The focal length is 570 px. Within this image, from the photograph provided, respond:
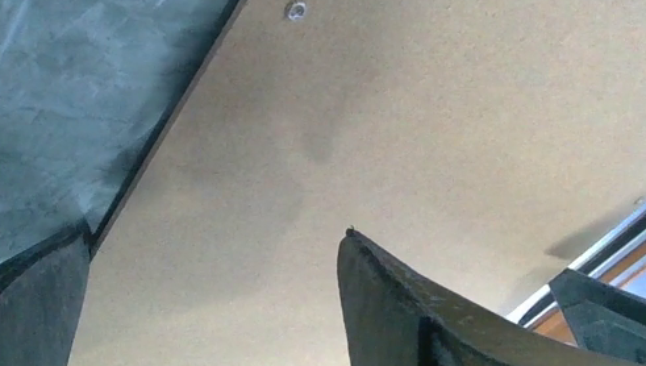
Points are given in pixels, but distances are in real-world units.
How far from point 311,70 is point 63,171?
0.063m

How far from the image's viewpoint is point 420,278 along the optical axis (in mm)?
112

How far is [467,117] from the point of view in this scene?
19.3 centimetres

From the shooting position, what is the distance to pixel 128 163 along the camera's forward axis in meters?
0.133

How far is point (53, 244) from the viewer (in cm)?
11.9

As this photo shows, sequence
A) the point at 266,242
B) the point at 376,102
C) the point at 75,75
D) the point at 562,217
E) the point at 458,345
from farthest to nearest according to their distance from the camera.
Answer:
the point at 562,217 > the point at 266,242 > the point at 376,102 > the point at 75,75 > the point at 458,345

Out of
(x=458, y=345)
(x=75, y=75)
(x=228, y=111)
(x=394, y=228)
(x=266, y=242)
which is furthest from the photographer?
(x=394, y=228)

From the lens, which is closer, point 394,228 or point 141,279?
point 141,279

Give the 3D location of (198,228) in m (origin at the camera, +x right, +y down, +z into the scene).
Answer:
(-0.037, 0.013, 0.162)

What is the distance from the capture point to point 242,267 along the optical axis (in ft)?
0.626

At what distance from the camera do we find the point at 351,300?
134 millimetres

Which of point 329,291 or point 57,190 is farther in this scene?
point 329,291

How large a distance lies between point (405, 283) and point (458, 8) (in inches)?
3.13

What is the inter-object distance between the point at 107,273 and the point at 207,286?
1.63 inches

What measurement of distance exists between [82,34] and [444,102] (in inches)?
4.44

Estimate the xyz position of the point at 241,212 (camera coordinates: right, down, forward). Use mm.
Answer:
(-25, 9, 167)

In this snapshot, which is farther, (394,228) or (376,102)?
(394,228)

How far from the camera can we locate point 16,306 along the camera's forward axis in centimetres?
9.6

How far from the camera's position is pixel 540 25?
0.176 meters

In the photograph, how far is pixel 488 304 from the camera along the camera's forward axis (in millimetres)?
352

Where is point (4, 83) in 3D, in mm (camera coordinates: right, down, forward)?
(-59, -18, 97)

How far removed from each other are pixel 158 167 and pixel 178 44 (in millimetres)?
34

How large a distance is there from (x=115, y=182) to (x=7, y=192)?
0.085 ft
